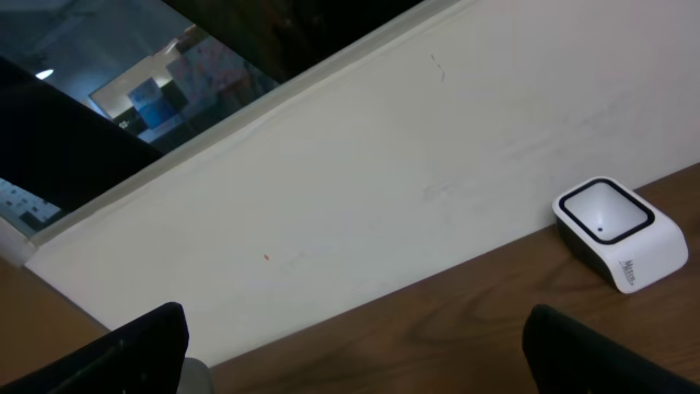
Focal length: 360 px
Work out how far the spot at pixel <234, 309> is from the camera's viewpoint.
62.3cm.
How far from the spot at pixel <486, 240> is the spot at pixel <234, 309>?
44.3cm.
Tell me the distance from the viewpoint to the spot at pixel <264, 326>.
64.5cm.
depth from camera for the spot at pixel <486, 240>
56.3cm.
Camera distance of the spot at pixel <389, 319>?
56.4cm.
